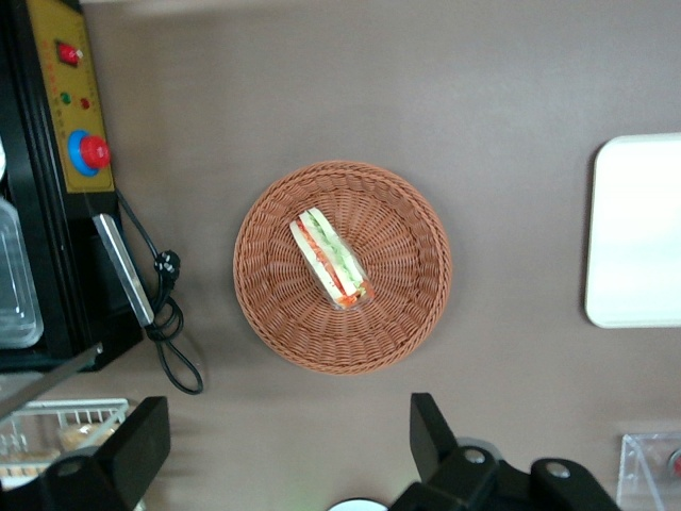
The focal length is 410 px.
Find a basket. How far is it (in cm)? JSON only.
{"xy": [410, 309], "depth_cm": 59.0}
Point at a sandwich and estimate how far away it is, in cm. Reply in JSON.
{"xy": [332, 259], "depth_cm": 51.4}
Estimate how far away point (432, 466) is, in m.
0.12
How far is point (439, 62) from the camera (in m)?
0.55
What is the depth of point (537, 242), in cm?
58.3
